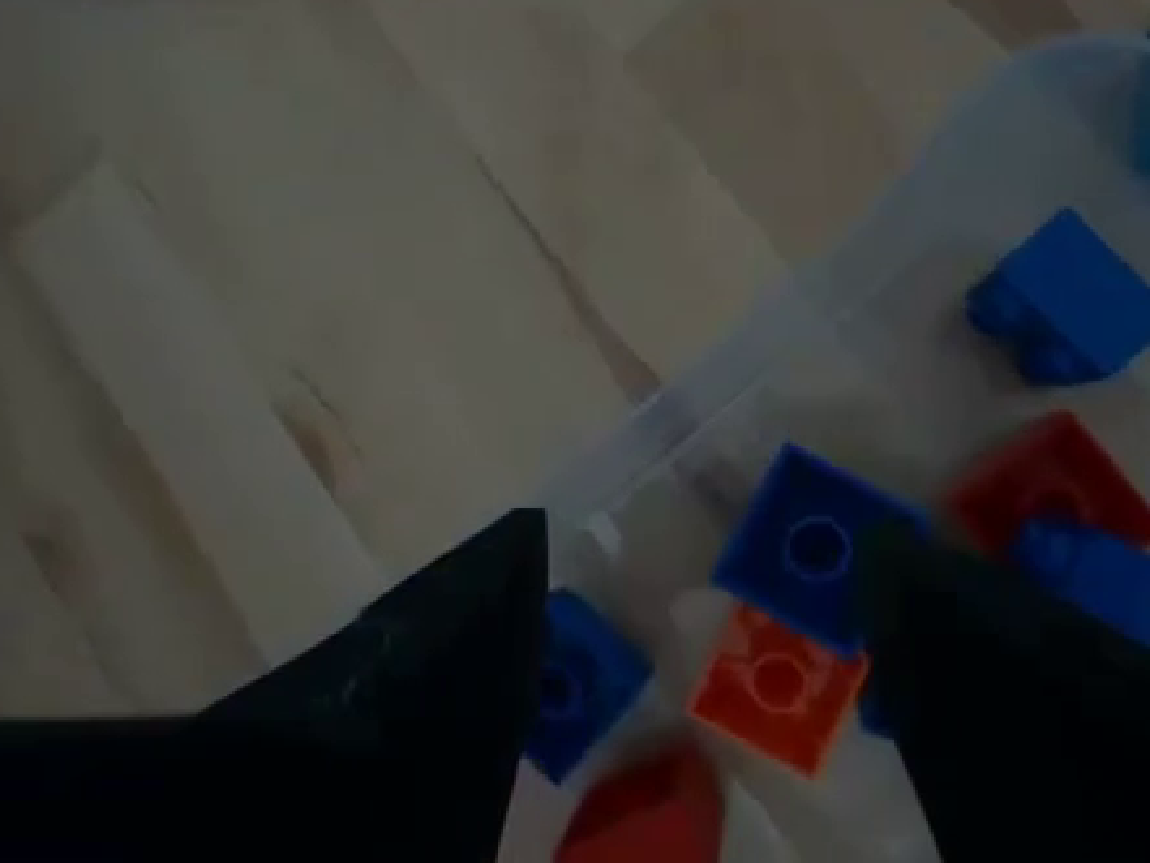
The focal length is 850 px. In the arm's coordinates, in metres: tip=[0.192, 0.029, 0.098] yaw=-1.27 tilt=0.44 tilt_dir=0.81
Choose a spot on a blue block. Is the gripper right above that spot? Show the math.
Blue block: pixel (788, 554)
Where the gripper would land: (751, 497)
Gap right in the image ≈ 0.007 m
Gap up in the image ≈ -0.012 m
Image right, in the arm's axes = (cos(yaw), sin(yaw)) = (cos(-1.27), sin(-1.27)) = (0.296, -0.955)
Image up, in the arm's axes = (-sin(yaw), cos(yaw)) = (0.955, 0.296)
Move = gap right × image right + gap up × image up = 0.007 × (0.296, -0.955) + (-0.012) × (0.955, 0.296) = (-0.009, -0.010) m
New position = tip + move = (0.192, 0.029) + (-0.009, -0.010) = (0.183, 0.019) m
Length of the move = √((-0.009)² + (-0.010)²) = 0.013 m
Lined up (within 0.02 m)? 0.013 < 0.02, so yes
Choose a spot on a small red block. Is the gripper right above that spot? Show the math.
Small red block: pixel (650, 812)
Where the gripper would land: (751, 497)
Gap right in the image ≈ -0.023 m
Gap up in the image ≈ -0.070 m
Image right, in the arm's axes = (cos(yaw), sin(yaw)) = (cos(-1.27), sin(-1.27)) = (0.296, -0.955)
Image up, in the arm's axes = (-sin(yaw), cos(yaw)) = (0.955, 0.296)
Move = gap right × image right + gap up × image up = -0.023 × (0.296, -0.955) + (-0.070) × (0.955, 0.296) = (-0.074, 0.001) m
New position = tip + move = (0.192, 0.029) + (-0.074, 0.001) = (0.118, 0.030) m
Length of the move = √((-0.074)² + 0.001²) = 0.074 m
Lined up (within 0.02 m)? 0.074 ≥ 0.02, so no
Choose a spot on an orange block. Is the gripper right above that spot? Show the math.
Orange block: pixel (775, 694)
Where the gripper would land: (751, 497)
Gap right in the image ≈ 0.003 m
Gap up in the image ≈ -0.047 m
Image right, in the arm's axes = (cos(yaw), sin(yaw)) = (cos(-1.27), sin(-1.27)) = (0.296, -0.955)
Image up, in the arm's axes = (-sin(yaw), cos(yaw)) = (0.955, 0.296)
Move = gap right × image right + gap up × image up = 0.003 × (0.296, -0.955) + (-0.047) × (0.955, 0.296) = (-0.044, -0.017) m
New position = tip + move = (0.192, 0.029) + (-0.044, -0.017) = (0.148, 0.012) m
Length of the move = √((-0.044)² + (-0.017)²) = 0.047 m
Lined up (within 0.02 m)? 0.047 ≥ 0.02, so no
